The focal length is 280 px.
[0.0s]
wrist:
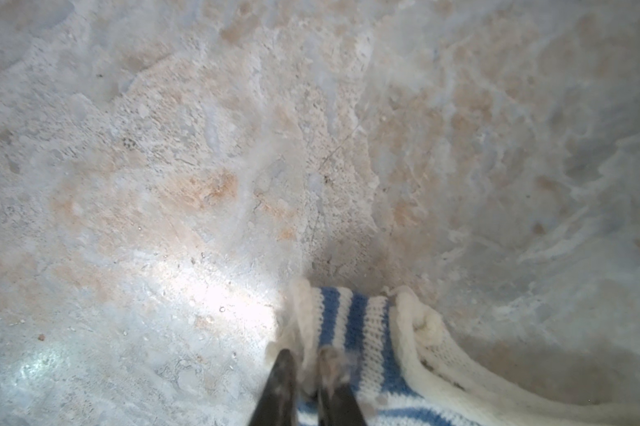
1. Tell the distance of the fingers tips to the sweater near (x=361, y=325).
About 2.8 centimeters from the sweater near (x=361, y=325).
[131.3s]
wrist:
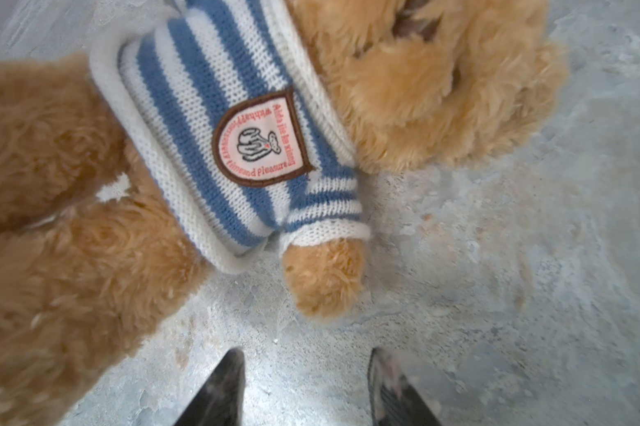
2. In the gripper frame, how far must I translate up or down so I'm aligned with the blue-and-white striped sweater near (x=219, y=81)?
Roughly 8.0 centimeters up.
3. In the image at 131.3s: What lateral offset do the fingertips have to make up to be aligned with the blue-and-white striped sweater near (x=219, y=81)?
2.9 centimeters to the left, more or less.
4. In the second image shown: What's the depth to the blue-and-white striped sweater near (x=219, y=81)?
About 10.5 centimeters.
